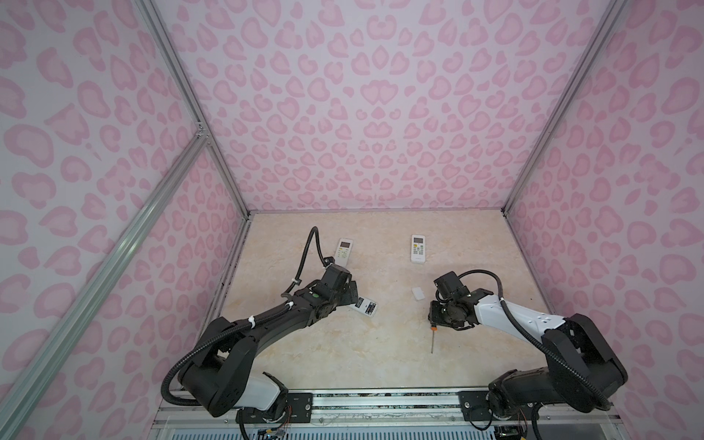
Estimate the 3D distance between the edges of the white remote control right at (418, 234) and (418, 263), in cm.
12.5
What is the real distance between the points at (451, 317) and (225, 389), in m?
0.57
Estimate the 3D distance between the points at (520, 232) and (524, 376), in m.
0.77
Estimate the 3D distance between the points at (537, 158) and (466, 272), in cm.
56.7
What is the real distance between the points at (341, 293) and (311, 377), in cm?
25.9
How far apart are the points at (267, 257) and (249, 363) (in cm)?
66.6
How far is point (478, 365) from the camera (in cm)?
83.0
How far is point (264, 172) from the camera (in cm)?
110.0
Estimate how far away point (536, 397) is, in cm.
55.5
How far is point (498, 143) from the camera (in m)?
1.03
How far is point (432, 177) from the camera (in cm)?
114.1
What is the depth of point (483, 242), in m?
1.13
